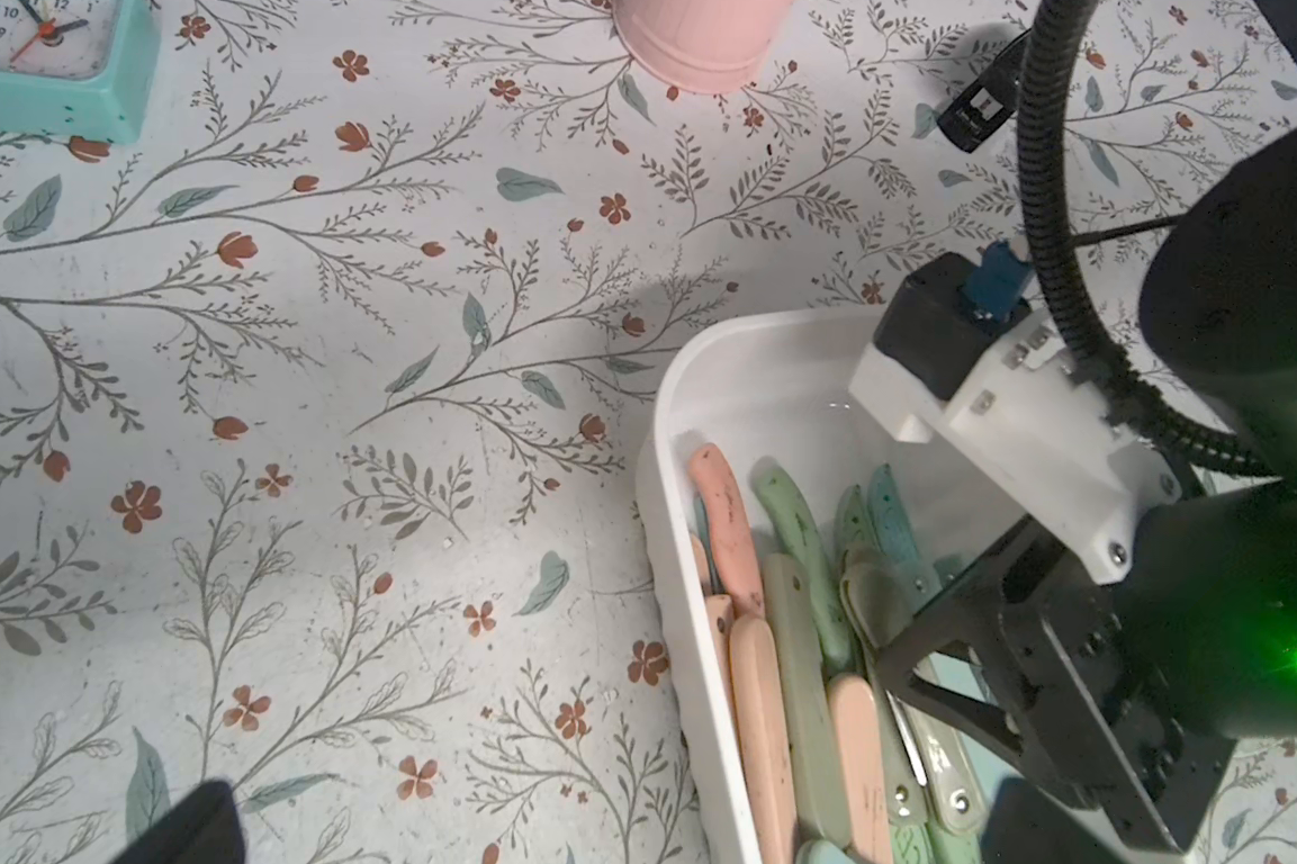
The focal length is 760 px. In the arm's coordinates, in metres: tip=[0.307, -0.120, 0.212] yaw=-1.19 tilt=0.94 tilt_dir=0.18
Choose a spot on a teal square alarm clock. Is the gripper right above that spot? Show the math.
Teal square alarm clock: pixel (52, 53)
Where the gripper would land: (464, 788)
Error right in the picture: about -0.184 m
Error up in the picture: about 0.247 m
Picture right, in the arm's axes = (cos(yaw), sin(yaw)) = (cos(-1.19), sin(-1.19)) = (0.372, -0.928)
Picture up, in the arm's axes = (-sin(yaw), cos(yaw)) = (0.928, 0.372)
Move = error right * picture right + error up * picture up = -0.184 * (0.372, -0.928) + 0.247 * (0.928, 0.372) = (0.161, 0.263) m
Target = tip + move = (0.307, -0.120) + (0.161, 0.263) = (0.468, 0.143) m
Distance to move = sqrt(0.161^2 + 0.263^2) = 0.308 m
Lined up (within 0.02 m)? 0.308 >= 0.02, so no
